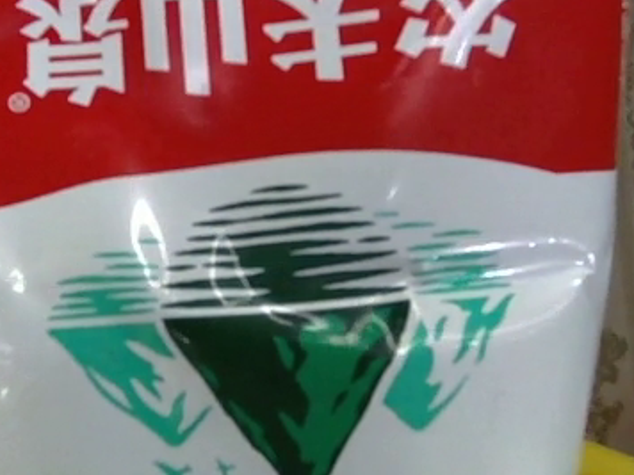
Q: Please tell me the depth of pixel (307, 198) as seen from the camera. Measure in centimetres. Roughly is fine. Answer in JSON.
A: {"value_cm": 6}
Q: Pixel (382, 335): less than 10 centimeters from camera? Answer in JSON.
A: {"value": true}
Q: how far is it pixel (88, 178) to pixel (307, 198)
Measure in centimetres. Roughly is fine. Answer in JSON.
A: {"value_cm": 2}
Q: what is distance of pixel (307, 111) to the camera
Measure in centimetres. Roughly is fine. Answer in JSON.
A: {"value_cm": 6}
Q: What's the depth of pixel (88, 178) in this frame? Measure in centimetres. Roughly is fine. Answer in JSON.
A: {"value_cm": 6}
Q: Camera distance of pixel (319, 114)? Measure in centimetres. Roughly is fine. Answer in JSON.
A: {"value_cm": 6}
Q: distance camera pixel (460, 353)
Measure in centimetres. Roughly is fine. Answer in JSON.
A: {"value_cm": 6}
